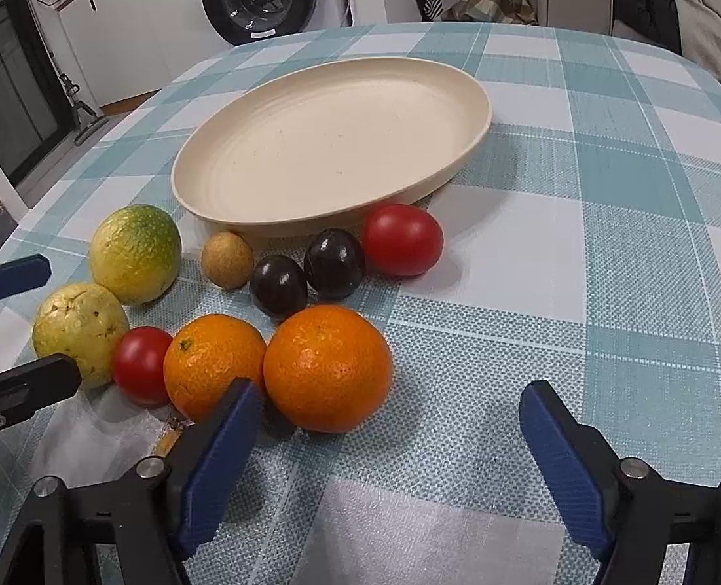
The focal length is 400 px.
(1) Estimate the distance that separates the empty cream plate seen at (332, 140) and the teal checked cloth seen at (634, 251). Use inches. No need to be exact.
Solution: It's about 8 inches.
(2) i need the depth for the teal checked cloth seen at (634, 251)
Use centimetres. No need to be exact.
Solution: Around 16 centimetres.
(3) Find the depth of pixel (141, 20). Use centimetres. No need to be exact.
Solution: Its depth is about 151 centimetres.
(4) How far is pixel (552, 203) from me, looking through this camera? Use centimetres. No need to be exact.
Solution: 19 centimetres, roughly.
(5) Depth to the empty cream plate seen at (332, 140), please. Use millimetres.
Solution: 261 millimetres.
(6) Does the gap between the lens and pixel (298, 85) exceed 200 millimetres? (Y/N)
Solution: Y
